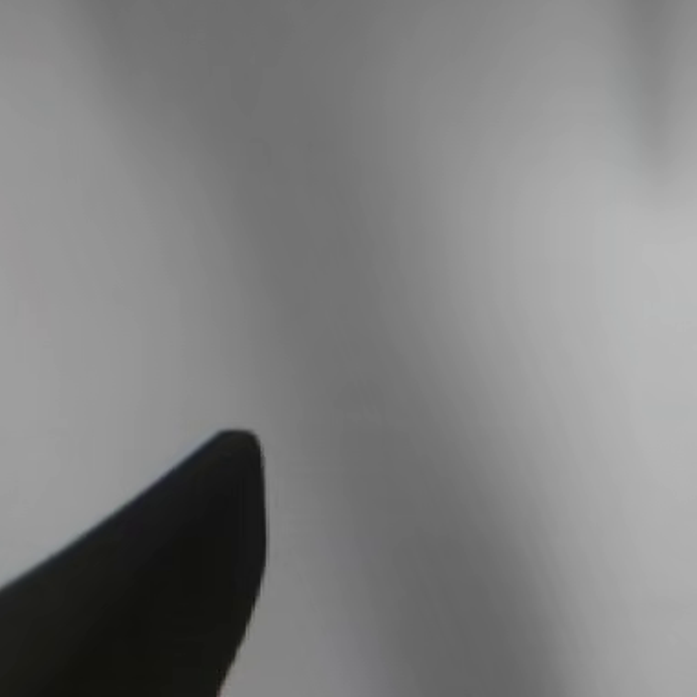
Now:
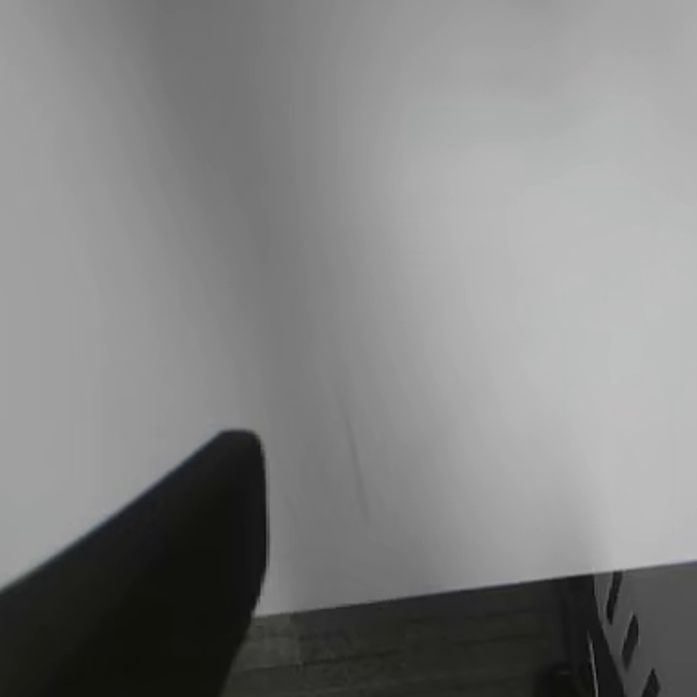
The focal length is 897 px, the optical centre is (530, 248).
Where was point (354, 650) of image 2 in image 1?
out of view
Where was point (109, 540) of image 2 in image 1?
on the gripper
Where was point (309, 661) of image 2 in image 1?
out of view
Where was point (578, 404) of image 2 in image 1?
out of view
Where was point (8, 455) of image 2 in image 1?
out of view
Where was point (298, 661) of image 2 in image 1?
out of view
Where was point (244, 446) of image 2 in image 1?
on the gripper
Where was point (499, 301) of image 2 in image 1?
out of view
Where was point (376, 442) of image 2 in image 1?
out of view
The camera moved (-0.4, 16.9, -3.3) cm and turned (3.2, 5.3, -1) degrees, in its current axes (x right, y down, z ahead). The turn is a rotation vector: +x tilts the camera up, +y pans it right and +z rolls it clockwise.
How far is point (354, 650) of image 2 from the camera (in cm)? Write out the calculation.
Same point in image 1: out of view, so can't triangulate
Depth ≈ 114.3 cm
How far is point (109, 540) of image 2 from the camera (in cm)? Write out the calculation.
Same point in image 1: it moves with the camera, so can't triangulate
Depth ≈ 8.9 cm
